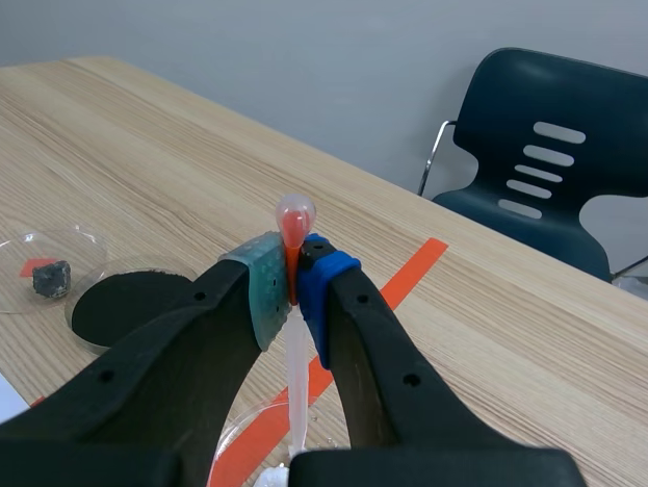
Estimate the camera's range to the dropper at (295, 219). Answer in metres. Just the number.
0.114
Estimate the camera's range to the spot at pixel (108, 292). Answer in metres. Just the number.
0.299
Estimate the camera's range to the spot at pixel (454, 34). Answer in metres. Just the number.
0.837
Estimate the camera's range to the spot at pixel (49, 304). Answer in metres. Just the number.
0.287
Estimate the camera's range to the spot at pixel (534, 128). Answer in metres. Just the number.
0.837
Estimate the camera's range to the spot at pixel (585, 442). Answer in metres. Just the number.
0.256
